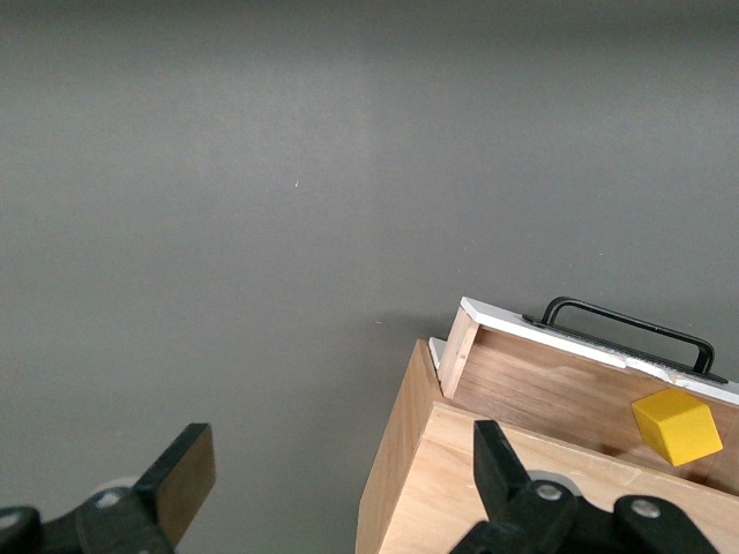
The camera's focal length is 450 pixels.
After a horizontal flip of this frame, like a selfie preview, where would the block @ (678, 426) appear: left or right?
1. right 2. left
2
Which vertical edge of the frame is not the closest one to the block @ (678, 426), left or right?
1. left 2. right
1
